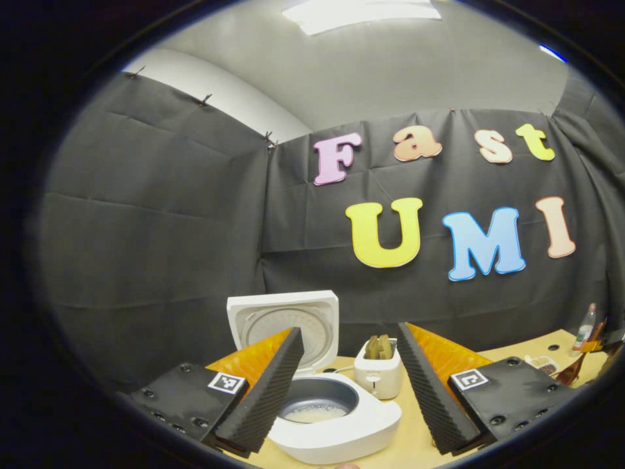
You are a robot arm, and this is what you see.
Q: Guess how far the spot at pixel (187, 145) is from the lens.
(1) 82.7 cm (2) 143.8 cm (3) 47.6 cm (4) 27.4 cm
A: 1
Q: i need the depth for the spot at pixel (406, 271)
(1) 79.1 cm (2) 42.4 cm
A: 1
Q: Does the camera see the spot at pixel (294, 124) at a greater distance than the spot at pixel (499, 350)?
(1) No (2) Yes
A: 2
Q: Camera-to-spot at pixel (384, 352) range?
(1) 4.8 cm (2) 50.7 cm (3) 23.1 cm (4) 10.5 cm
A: 2
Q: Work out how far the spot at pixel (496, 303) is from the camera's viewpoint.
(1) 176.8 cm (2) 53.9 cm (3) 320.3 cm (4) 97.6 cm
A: 2
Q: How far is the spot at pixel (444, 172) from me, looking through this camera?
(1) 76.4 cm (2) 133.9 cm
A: 1
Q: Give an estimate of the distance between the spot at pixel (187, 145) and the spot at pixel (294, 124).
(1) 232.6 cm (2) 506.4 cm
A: 1
